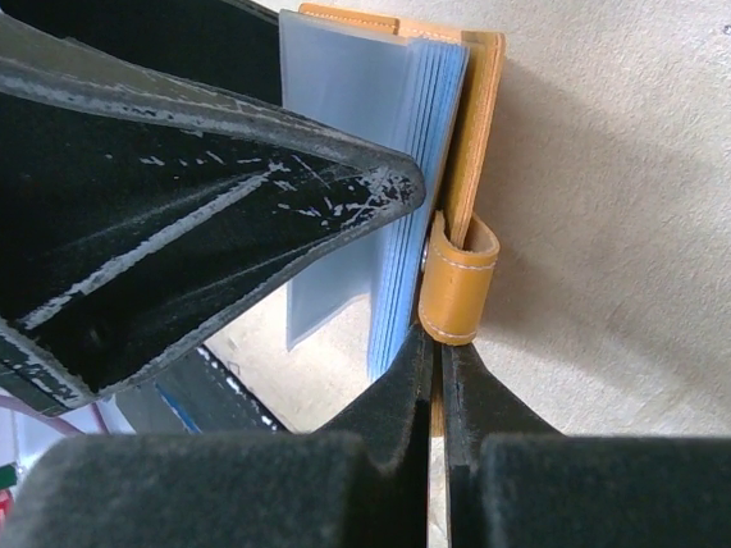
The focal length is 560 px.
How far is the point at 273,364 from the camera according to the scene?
0.303 metres

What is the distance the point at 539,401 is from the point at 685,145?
0.091m

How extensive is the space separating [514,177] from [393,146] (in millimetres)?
57

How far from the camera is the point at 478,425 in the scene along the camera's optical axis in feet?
0.260

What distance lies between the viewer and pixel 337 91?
13.9cm

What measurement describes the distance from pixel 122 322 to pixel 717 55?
0.146 metres

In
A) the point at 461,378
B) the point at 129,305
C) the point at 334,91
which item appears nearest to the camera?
the point at 461,378

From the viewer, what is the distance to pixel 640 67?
0.444 ft

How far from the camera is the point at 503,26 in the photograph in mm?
164

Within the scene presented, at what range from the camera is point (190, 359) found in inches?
14.81

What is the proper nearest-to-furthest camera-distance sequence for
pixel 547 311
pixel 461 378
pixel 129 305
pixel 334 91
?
pixel 461 378 < pixel 129 305 < pixel 334 91 < pixel 547 311

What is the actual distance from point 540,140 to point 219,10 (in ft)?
0.310

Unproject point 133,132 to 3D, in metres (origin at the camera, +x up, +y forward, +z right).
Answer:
(0.023, 0.097, -0.037)

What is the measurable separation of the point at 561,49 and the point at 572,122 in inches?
0.82

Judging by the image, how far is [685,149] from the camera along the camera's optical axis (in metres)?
0.130

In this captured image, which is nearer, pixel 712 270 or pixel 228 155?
pixel 228 155

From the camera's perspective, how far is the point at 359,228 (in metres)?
0.123

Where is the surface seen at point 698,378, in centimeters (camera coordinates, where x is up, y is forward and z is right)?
(-2.8, 13.6, 8.8)

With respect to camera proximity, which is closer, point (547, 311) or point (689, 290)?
point (689, 290)

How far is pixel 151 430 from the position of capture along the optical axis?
0.440 meters

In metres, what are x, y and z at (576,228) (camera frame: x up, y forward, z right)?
(0.013, 0.156, 0.062)

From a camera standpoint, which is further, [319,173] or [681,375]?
[681,375]
